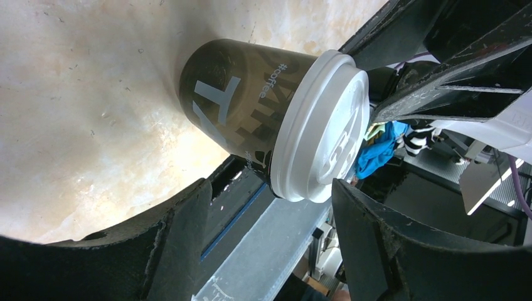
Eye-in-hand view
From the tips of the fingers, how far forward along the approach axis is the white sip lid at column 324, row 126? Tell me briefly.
0.2 in more.
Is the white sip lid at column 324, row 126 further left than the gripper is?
No.
